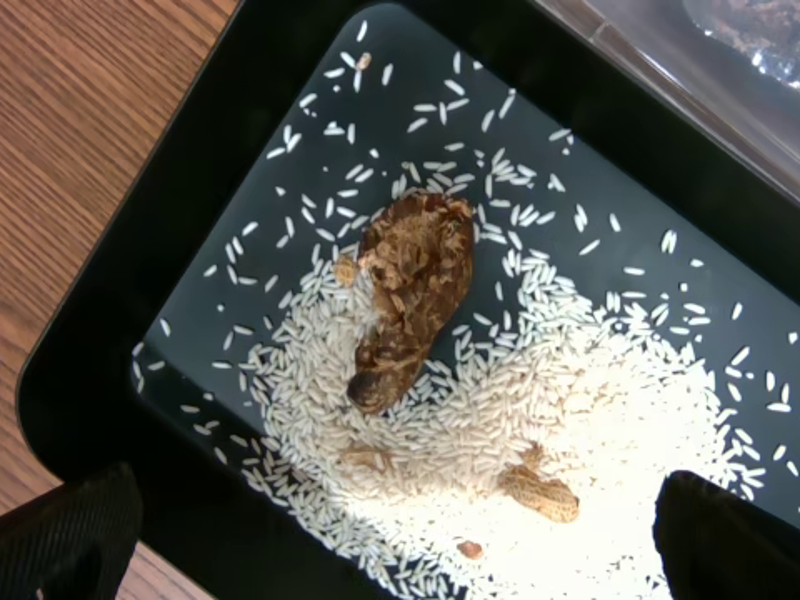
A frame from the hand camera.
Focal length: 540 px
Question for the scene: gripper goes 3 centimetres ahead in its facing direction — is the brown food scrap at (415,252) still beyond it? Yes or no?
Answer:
Yes
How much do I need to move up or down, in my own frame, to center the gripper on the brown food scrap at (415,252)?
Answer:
Up 1.6 centimetres
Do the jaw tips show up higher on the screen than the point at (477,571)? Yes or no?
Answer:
Yes
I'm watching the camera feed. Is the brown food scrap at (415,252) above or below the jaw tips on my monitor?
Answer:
Above
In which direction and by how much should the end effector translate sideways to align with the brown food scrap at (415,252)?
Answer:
Right 0.5 centimetres
